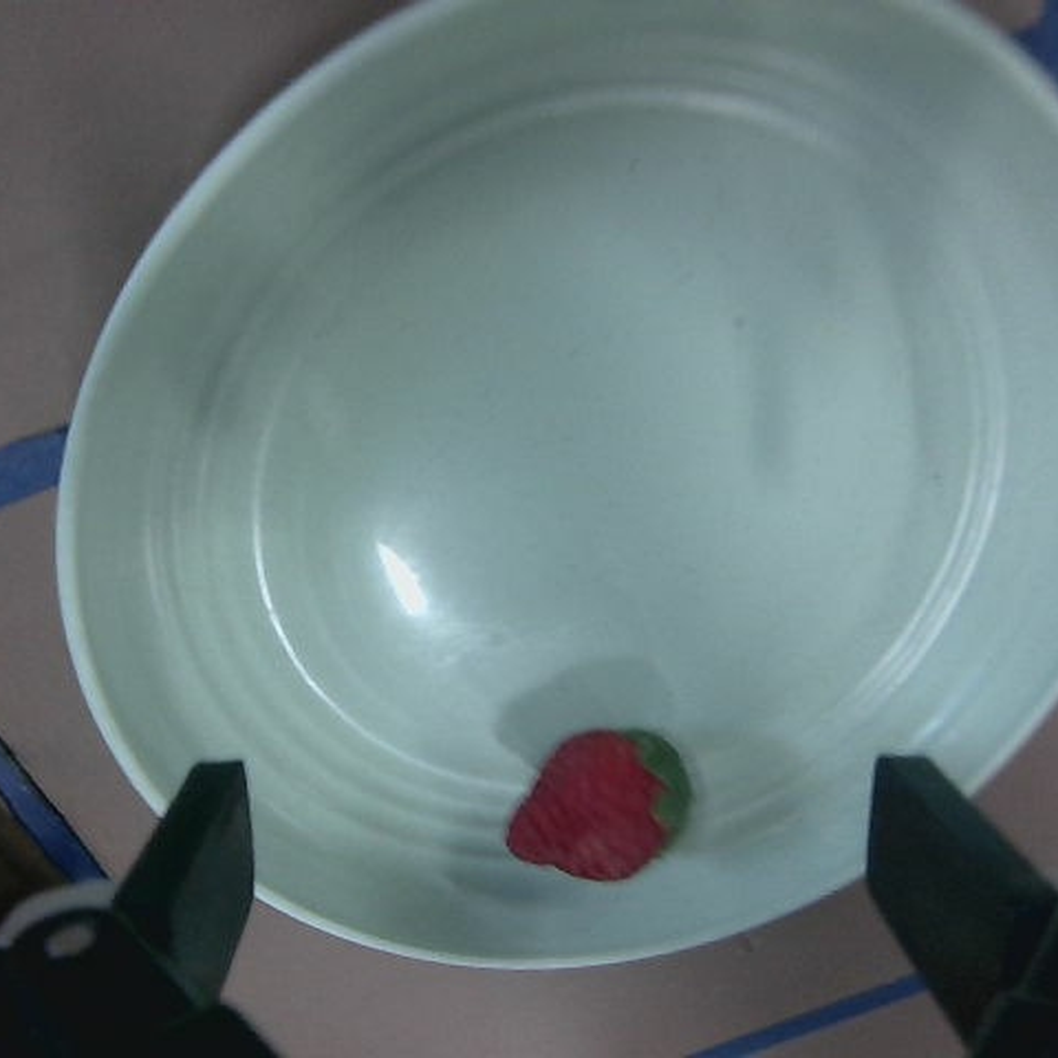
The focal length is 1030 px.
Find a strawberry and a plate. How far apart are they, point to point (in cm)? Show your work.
Strawberry: pixel (607, 803), depth ≈ 21.7 cm
Plate: pixel (671, 364), depth ≈ 18.6 cm
Gap across the image ≈ 8.8 cm
Depth gap = 21.7 − 18.6 = 3.1 cm
Distance = √(gap across the image² + depth gap²) = √(8.8² + 3.1²) = 9.3 cm
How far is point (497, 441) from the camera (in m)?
0.19
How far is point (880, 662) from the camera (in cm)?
21.9
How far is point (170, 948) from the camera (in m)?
0.11
